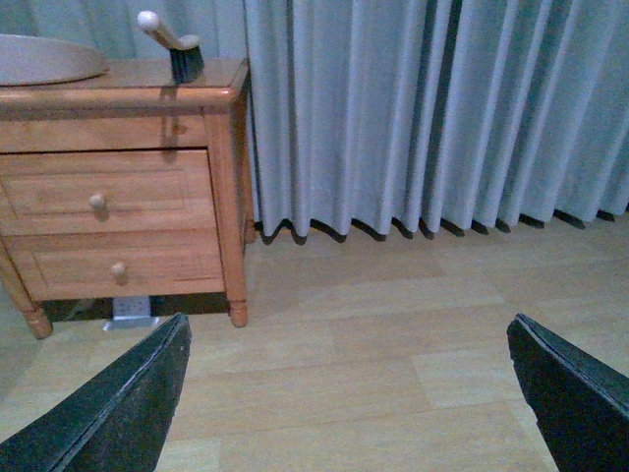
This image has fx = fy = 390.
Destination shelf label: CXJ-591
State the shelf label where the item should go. The item should go to the shelf labelled CXJ-591.
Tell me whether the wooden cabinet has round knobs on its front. Yes, there are round knobs on the front of the cabinet.
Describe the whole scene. A wooden cabinet with round knobs stands on the left, with a pale rounded object and a light-and-dark item on top. Pale blue curtains hang behind it, and the floor is a light wood colour. Two dark gripper fingers reach in from the lower left and lower right.
Which is nearer in depth, the point at (178, 50) or the point at (405, 277)? the point at (178, 50)
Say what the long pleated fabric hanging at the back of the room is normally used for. Covering a window
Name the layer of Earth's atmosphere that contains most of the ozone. The stratosphere
Depth of the point at (521, 282) from the viewer? 102.6 centimeters
For this image, is the point at (246, 420) less than 110 centimeters away from the camera? yes
Compare the point at (381, 31) with the point at (468, 439): which one is closer to the camera? the point at (468, 439)
